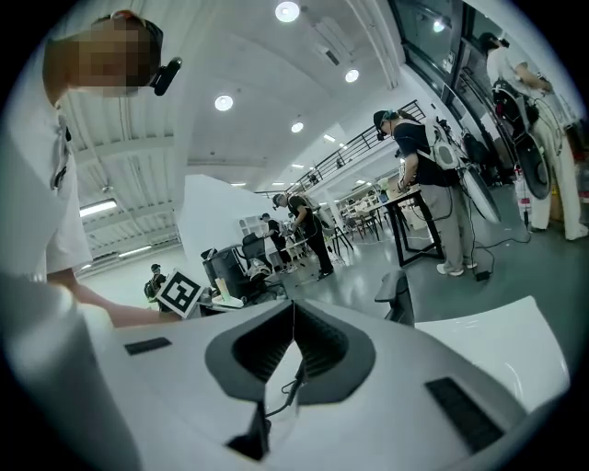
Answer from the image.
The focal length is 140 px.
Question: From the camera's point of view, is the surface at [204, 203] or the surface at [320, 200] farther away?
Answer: the surface at [320, 200]

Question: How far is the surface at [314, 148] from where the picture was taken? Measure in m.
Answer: 6.36 m

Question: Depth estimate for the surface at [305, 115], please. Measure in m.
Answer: 4.79 m

